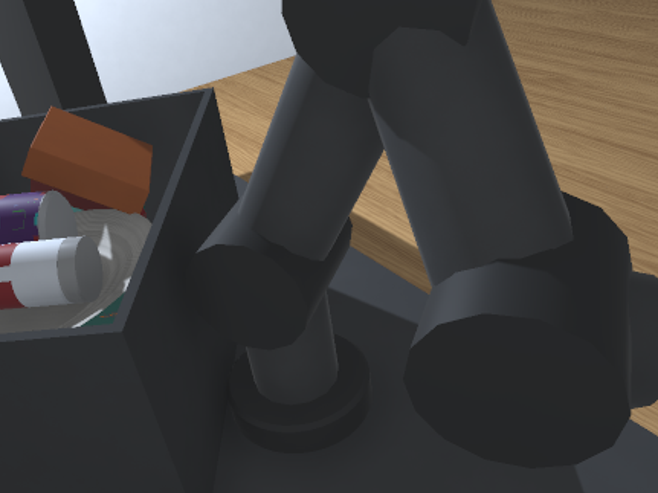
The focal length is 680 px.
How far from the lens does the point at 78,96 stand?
151.6cm

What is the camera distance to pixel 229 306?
1.684 ft

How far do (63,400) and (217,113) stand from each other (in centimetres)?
39.5

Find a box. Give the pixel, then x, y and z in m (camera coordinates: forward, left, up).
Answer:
(90,162), at (0.619, 0.223, 0.079)

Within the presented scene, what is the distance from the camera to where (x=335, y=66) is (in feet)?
1.235

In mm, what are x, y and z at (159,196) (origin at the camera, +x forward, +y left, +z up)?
(793, 201, 60)

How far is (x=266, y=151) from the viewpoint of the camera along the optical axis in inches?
18.11

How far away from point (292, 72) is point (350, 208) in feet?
0.338

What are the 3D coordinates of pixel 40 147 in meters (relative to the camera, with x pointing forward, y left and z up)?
(0.595, 0.261, 0.091)

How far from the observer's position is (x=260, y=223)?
482mm

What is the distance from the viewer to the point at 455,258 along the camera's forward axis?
34.9cm

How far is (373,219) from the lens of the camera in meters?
2.113

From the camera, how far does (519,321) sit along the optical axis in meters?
0.303

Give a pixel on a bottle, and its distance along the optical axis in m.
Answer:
[23, 275], 0.512 m
